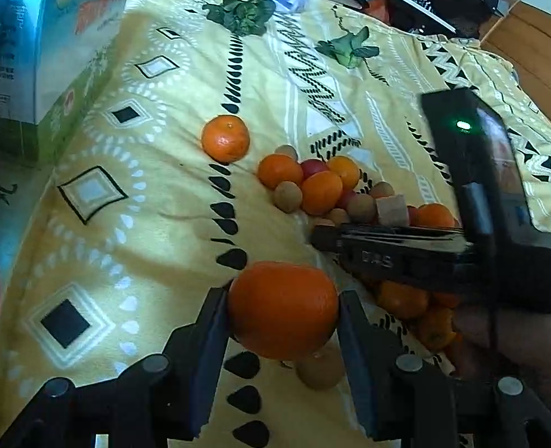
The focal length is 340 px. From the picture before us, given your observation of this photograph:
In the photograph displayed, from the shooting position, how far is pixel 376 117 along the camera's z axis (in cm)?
48.4

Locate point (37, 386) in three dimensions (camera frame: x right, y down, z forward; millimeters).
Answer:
(-104, 71, 111)

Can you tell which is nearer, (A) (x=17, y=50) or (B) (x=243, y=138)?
(A) (x=17, y=50)

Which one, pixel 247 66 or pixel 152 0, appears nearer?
pixel 247 66

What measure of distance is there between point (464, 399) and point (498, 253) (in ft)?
0.325

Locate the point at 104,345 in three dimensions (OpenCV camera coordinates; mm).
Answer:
(-80, 57, 140)

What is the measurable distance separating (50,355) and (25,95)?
0.130 m

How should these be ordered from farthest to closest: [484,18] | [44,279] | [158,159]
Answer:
[484,18], [158,159], [44,279]

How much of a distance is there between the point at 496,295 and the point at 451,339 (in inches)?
3.77

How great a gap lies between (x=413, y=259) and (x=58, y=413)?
0.165m

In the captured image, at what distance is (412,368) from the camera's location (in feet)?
0.241

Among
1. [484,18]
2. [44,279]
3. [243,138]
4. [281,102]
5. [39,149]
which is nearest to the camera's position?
[44,279]

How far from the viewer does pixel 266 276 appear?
106 mm

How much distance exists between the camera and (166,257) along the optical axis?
0.183m

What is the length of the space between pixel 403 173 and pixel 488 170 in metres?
0.228

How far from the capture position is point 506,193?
143 mm

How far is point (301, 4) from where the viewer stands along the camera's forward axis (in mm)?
848

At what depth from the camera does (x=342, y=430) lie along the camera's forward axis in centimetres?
15.7

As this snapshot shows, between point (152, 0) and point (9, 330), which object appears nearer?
point (9, 330)

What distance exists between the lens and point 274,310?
10.0 cm

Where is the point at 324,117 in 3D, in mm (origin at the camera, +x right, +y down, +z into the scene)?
(54, -117, 366)

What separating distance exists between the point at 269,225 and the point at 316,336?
0.147 m

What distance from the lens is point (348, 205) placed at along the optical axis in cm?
28.0
